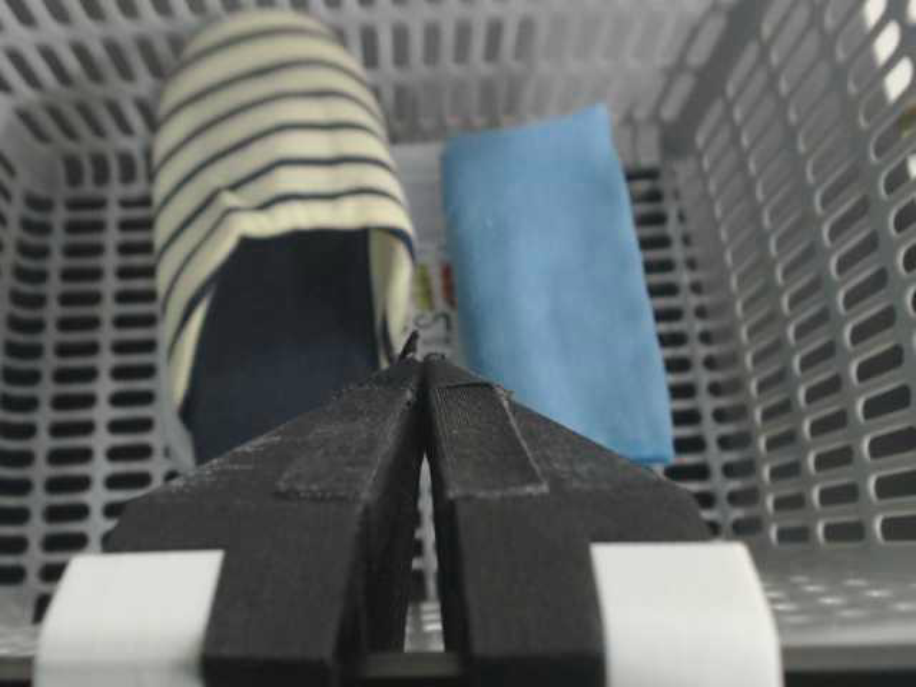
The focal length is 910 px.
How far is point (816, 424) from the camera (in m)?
0.427
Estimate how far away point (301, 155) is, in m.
0.385
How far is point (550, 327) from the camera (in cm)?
38.7
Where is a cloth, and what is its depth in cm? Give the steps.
Location: (554, 311)
Opposite edges: (461, 319), (644, 281)
Size in pixels = sqrt((644 - 461)**2 + (319 - 281)**2) = 187 px
Actual size ~ 8.1 cm
Distance from the camera = focal length * actual size / size in pixels = 910 * 8.1 / 187 = 39.4 cm
